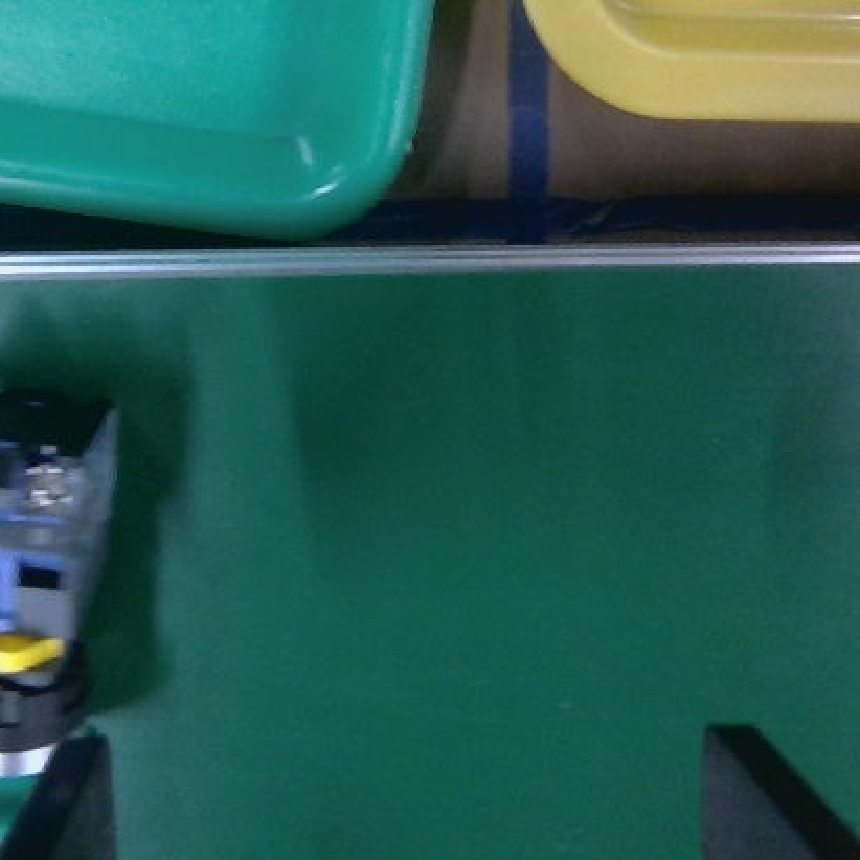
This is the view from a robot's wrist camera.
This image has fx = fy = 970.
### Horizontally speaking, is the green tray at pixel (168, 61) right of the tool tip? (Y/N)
N

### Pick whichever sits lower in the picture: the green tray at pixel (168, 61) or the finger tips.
In the picture, the finger tips appear lower than the green tray at pixel (168, 61).

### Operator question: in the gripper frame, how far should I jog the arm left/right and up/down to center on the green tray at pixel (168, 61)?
Shift 50 millimeters to the left and 130 millimeters up.

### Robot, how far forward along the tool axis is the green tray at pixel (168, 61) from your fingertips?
87 millimeters or so.

